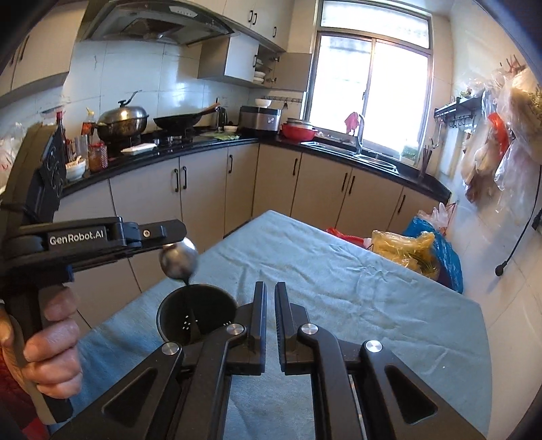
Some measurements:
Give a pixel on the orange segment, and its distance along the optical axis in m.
not in view
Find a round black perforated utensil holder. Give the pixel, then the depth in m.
(196, 312), 0.211 m
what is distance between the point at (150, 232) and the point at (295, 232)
0.396 m
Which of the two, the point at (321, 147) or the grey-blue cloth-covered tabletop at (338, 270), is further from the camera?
the point at (321, 147)
